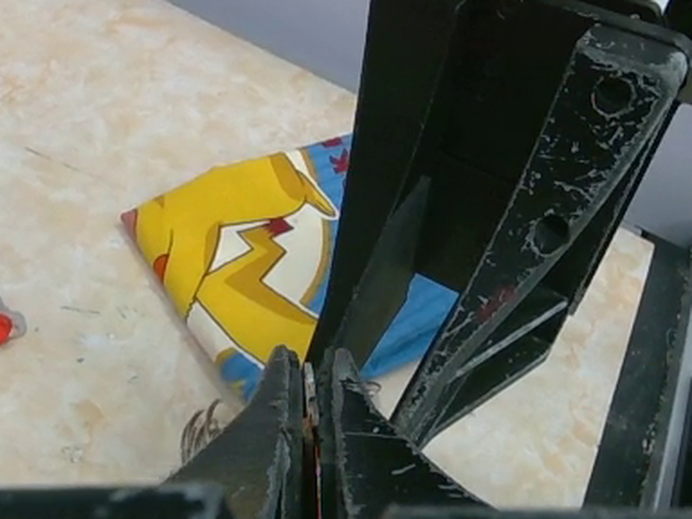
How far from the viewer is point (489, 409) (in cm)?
46.8

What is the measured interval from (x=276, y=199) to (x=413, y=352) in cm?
15.1

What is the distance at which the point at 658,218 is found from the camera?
71.7 centimetres

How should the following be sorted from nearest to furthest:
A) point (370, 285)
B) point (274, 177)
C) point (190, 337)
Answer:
1. point (370, 285)
2. point (190, 337)
3. point (274, 177)

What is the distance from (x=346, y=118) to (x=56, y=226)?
294 mm

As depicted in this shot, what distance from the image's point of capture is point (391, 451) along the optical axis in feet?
0.305

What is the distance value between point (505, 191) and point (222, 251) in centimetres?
31.7

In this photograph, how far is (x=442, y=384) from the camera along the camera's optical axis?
0.560ft

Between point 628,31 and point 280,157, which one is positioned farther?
point 280,157

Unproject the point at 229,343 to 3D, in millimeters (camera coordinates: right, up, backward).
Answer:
(-71, -51, -426)

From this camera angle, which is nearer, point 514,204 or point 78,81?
point 514,204

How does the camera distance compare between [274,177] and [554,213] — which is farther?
[274,177]

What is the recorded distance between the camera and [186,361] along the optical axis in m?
0.435

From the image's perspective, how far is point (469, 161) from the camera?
0.181m

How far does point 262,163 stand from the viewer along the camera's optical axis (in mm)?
529

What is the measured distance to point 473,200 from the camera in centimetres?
18.6

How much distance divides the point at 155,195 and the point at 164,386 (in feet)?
0.566

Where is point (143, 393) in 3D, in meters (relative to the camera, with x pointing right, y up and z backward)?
(-0.121, -0.080, -0.411)

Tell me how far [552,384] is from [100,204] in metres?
0.350

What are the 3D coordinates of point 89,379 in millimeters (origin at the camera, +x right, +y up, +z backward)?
(-152, -71, -409)

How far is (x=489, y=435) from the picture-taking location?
454 millimetres

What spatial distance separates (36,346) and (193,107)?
285 mm

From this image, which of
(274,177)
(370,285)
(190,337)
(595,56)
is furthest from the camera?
(274,177)
